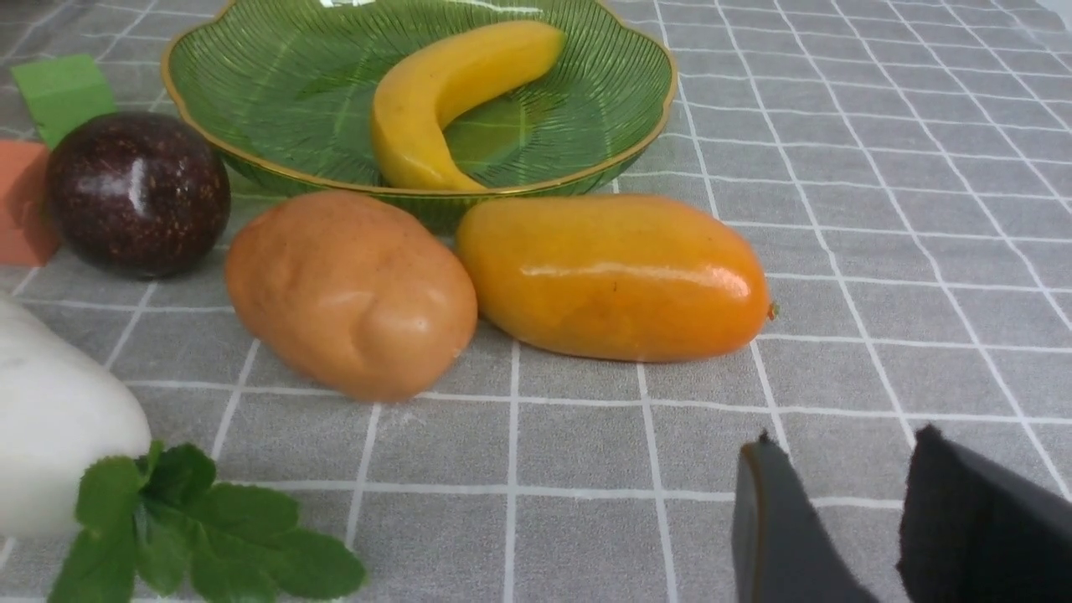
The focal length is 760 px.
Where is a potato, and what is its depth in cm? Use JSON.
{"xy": [353, 293], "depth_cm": 23.6}
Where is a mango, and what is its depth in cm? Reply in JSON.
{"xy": [611, 277], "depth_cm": 26.5}
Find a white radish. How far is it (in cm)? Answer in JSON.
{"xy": [58, 419], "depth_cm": 19.7}
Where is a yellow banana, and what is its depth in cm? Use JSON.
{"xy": [444, 92], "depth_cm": 38.1}
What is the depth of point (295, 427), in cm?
26.3
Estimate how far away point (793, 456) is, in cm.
26.9
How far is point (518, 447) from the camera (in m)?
0.263
